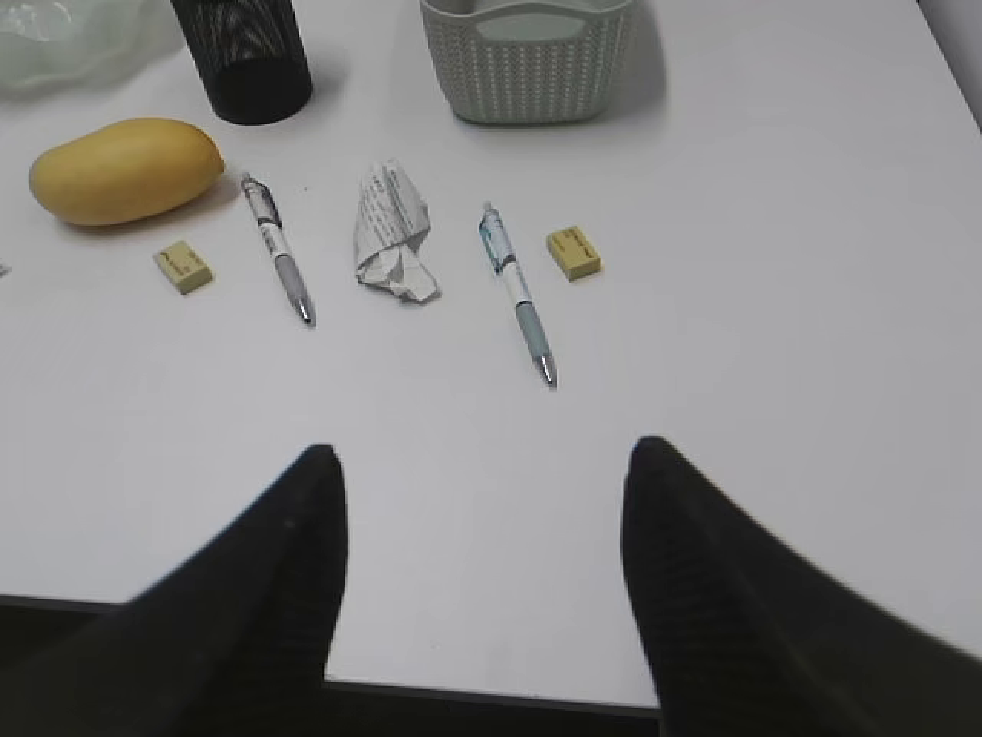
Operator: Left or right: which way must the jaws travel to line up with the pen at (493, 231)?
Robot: Right.
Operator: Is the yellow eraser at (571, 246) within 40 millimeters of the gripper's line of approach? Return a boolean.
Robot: False
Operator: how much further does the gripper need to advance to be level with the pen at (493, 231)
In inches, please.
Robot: 13.9 inches.
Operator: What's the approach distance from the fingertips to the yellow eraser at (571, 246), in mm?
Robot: 333 millimeters.
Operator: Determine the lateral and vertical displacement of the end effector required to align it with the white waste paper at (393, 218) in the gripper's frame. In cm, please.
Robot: 4.9 centimeters left and 4.6 centimeters down.
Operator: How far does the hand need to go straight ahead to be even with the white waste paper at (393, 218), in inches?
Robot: 13.4 inches.
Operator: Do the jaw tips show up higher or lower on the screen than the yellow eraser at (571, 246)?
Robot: Lower.
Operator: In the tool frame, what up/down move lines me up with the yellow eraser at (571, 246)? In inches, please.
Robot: 2.4 inches down.
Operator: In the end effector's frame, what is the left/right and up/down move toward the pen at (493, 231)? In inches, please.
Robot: 0.4 inches right and 2.3 inches down.
